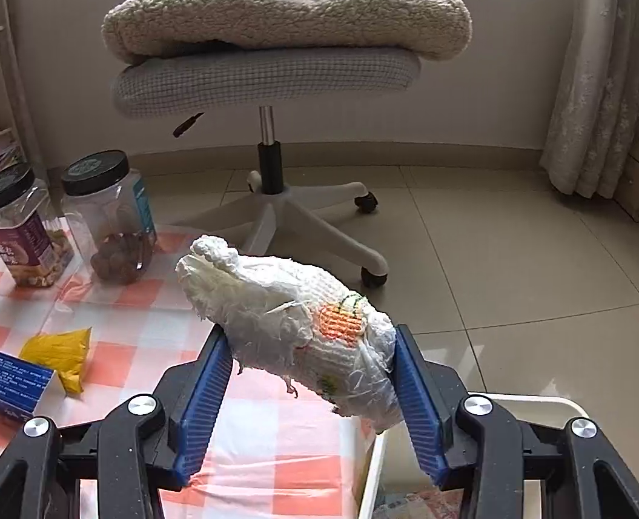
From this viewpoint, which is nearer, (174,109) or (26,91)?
(174,109)

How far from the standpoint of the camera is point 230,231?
898mm

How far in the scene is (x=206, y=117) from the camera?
4.035 ft

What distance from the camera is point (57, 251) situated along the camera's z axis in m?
0.474

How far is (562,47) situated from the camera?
3.363 feet

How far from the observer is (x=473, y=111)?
4.013 feet

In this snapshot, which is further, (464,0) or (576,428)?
(464,0)

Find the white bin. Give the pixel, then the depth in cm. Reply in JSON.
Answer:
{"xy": [373, 500], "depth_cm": 26.1}

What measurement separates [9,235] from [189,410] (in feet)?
1.681

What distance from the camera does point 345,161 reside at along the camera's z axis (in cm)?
134.4

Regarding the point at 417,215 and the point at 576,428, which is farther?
the point at 417,215

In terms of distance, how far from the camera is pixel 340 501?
10.36 inches

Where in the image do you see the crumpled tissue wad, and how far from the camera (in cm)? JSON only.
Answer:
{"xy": [294, 331], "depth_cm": 11.0}

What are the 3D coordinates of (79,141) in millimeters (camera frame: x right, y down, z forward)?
(-959, -462, 1215)

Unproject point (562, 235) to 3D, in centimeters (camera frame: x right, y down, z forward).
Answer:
(76.6, -6.8, 99.3)

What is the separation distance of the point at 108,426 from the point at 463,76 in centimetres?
139.1

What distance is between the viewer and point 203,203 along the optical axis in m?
1.165

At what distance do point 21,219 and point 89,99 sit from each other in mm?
1019

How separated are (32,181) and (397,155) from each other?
3.889ft
